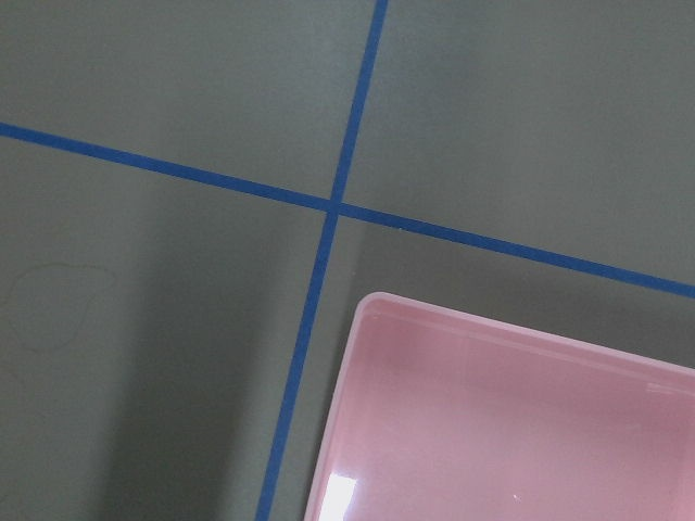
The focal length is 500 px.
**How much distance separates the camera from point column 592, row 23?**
The camera is 43.9 centimeters from point column 592, row 23.

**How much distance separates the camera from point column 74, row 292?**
The camera is 39.3 centimeters from point column 74, row 292.

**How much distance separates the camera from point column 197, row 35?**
The camera is 41.7 centimeters from point column 197, row 35.

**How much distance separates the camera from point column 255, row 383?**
The camera is 39.5 centimeters from point column 255, row 383.

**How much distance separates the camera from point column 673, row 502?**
The camera is 40.2 centimeters from point column 673, row 502.

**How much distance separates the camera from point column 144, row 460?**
The camera is 38.5 centimeters from point column 144, row 460.

